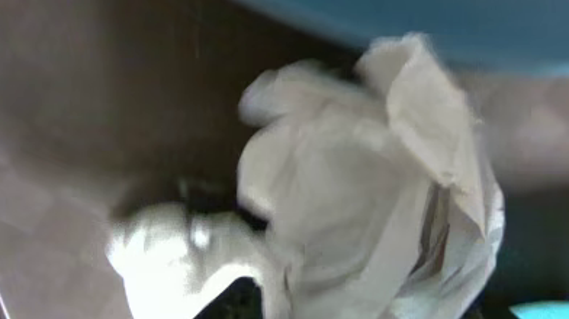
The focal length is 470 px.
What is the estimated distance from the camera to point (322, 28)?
63 millimetres

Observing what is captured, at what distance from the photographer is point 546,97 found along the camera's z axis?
11.8 centimetres

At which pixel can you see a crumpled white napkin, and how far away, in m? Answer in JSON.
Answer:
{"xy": [375, 206], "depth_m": 0.080}

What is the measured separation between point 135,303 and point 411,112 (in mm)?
90

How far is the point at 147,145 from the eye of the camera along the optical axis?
118mm

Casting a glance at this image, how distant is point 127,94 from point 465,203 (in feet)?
0.263

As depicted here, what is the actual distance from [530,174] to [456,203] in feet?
0.214

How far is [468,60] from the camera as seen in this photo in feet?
0.212

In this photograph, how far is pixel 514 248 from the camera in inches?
5.17

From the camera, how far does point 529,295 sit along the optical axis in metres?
0.136

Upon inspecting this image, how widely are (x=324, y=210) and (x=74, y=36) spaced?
6.9 centimetres

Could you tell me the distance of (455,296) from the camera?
0.075 m

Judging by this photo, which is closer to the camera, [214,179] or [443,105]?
[443,105]

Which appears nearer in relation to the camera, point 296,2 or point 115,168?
point 296,2

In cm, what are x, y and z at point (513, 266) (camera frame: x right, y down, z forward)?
(6.7, 3.2, 13.3)

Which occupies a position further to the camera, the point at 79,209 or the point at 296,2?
the point at 79,209

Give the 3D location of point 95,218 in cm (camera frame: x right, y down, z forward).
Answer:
(-4.6, 1.4, 12.4)

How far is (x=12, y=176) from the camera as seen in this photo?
0.392 ft
